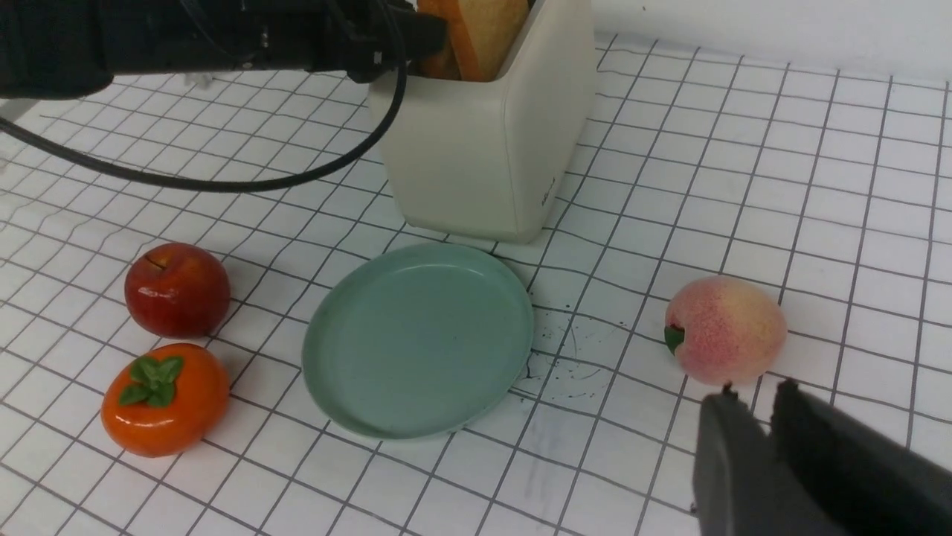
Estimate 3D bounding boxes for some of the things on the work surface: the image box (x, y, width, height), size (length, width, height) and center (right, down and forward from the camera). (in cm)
- orange persimmon: [101, 343, 129, 115], [8.1, 6.9, 6.4], [-22.5, 10.8, 51.6] cm
- green plate: [302, 243, 231, 196], [18.0, 17.5, 1.5], [-4.6, 5.6, 55.2] cm

